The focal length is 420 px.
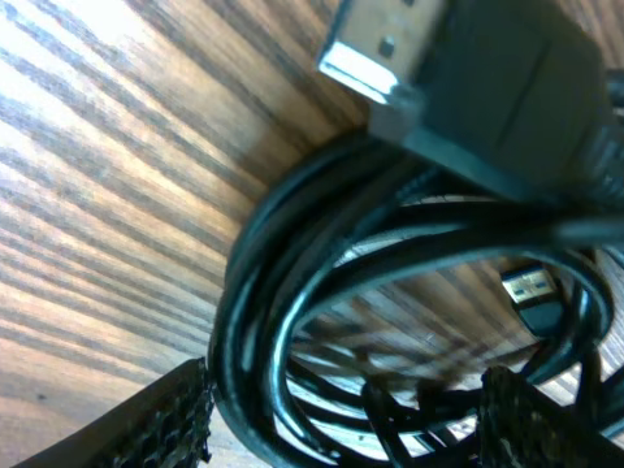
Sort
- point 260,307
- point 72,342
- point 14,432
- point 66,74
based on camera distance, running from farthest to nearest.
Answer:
point 14,432 > point 72,342 > point 260,307 > point 66,74

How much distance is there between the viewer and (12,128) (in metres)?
0.071

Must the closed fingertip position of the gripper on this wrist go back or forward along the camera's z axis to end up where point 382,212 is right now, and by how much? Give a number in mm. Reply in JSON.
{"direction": "back", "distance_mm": 22}

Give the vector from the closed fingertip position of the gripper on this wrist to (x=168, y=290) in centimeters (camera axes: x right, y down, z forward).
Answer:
(-4.2, -2.1, 0.9)

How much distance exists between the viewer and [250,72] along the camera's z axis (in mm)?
68

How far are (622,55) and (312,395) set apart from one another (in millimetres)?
118

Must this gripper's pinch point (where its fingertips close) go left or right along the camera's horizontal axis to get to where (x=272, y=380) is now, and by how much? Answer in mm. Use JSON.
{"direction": "left", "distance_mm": 17}

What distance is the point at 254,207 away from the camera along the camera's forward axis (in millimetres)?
87

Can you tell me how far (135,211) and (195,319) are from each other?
0.126 ft

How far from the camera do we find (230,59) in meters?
0.066

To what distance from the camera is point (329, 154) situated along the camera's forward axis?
0.253 ft

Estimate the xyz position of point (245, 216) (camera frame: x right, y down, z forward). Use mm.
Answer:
(-14, -4, 89)

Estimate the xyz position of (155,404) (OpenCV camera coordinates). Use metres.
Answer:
(-0.026, 0.029, 0.074)

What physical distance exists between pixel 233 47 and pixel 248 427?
8.5 cm

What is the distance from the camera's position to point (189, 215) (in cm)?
8.8

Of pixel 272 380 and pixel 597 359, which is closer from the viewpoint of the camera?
pixel 272 380

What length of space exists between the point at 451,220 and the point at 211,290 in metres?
0.060

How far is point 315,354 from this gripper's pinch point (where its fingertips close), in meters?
0.036

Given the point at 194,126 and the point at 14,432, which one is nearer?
the point at 194,126

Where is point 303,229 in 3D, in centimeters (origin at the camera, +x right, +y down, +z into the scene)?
(-0.1, -0.1, 8.1)

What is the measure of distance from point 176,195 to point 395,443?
0.327ft

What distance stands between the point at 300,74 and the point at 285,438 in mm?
98

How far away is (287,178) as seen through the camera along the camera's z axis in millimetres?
81

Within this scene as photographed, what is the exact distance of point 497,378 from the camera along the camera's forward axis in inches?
3.43

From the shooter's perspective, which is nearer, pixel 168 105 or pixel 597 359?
pixel 168 105

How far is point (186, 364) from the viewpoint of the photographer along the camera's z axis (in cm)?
9.0

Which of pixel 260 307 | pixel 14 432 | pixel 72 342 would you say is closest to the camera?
pixel 260 307
